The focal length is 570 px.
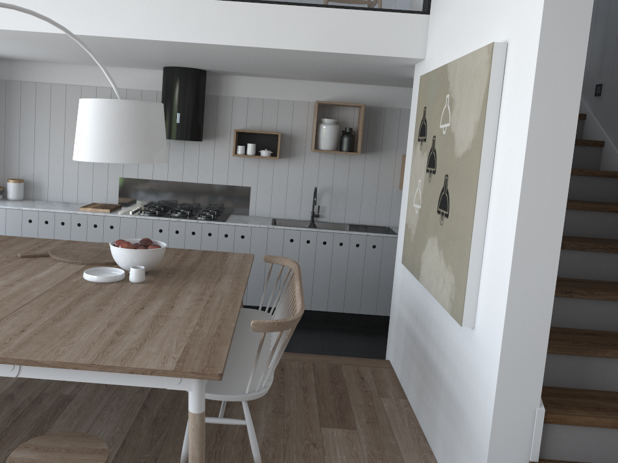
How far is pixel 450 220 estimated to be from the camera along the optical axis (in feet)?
9.28

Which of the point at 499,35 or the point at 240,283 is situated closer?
the point at 499,35

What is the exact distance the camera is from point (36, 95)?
18.2 ft

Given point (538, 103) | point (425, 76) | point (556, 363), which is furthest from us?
point (425, 76)

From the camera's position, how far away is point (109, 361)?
1.97 meters

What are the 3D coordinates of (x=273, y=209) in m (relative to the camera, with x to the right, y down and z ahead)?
(-0.36, -0.23, 5.84)

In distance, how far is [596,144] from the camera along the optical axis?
3837mm

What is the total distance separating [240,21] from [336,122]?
200 centimetres

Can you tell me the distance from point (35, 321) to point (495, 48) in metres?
2.19

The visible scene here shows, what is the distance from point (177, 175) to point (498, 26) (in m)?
3.90

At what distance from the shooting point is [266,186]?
5.80 metres

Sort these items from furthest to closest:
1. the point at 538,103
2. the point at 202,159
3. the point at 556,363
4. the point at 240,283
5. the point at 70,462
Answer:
the point at 202,159, the point at 240,283, the point at 556,363, the point at 538,103, the point at 70,462

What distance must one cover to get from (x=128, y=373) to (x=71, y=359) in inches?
8.1

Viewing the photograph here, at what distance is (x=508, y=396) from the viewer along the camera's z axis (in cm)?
231

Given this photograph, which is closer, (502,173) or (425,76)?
(502,173)

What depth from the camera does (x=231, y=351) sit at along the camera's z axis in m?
2.95

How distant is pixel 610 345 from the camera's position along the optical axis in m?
2.65

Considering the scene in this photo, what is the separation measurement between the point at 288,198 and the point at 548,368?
3.58 meters

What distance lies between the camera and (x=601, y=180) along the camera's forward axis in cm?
361

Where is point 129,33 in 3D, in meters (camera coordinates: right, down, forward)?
(-1.20, -1.32, 3.70)

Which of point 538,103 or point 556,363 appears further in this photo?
point 556,363

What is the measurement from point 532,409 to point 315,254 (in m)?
3.71

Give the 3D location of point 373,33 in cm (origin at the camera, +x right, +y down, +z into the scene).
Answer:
(43, -131, 377)
